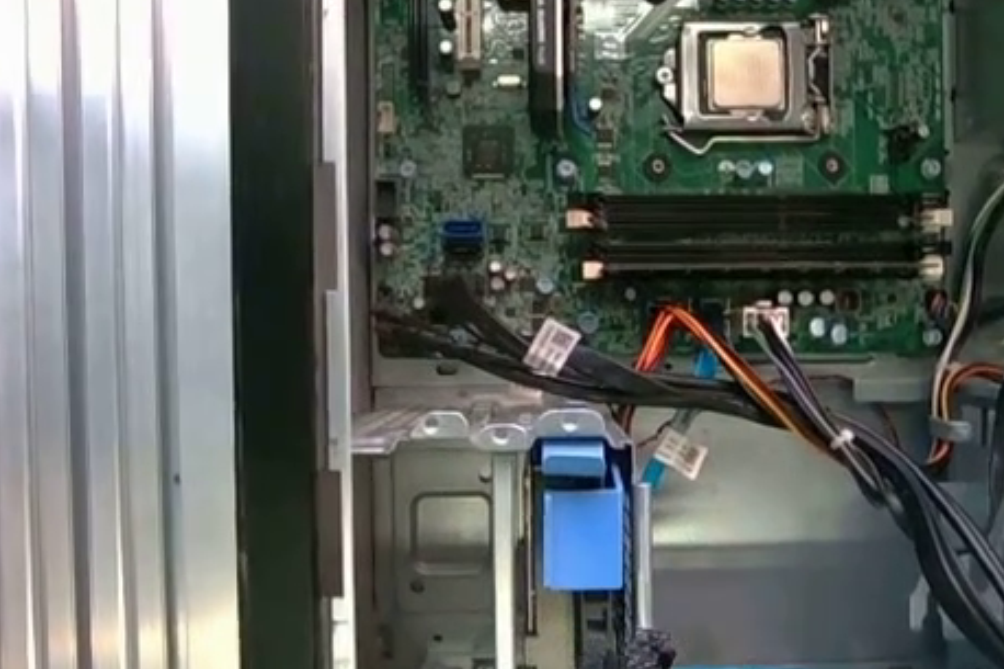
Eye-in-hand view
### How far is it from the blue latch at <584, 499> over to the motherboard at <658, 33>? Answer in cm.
22.6 cm.

